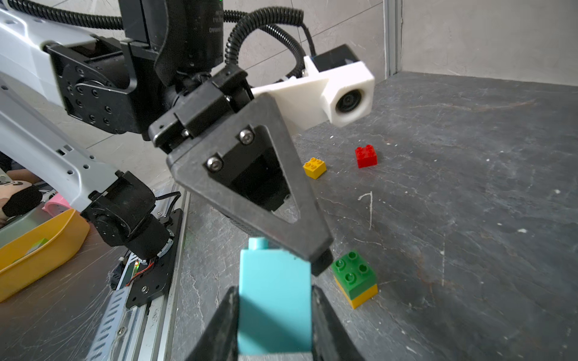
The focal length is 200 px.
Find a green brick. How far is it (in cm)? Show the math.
Position in the image: (354, 273)
Opposite edges: (339, 283), (368, 264)
Apparent span = √((368 − 339)² + (283 − 264)²) = 35 px
True span ≈ 3.3 cm
Distance from the camera = focal length × true span ÷ apparent span = 200 × 3.3 ÷ 35 = 18.9 cm
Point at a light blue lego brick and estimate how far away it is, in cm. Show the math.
Position in the image: (275, 273)
Opposite edges: (239, 296), (311, 296)
Apparent span = 311 − 239 = 72 px
True span ≈ 2.9 cm
Distance from the camera = focal length × true span ÷ apparent span = 200 × 2.9 ÷ 72 = 8.1 cm
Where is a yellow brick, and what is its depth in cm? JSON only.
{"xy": [314, 167], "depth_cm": 38.4}
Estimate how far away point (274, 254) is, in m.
0.09
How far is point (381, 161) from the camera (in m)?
0.36
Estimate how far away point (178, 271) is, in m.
0.34
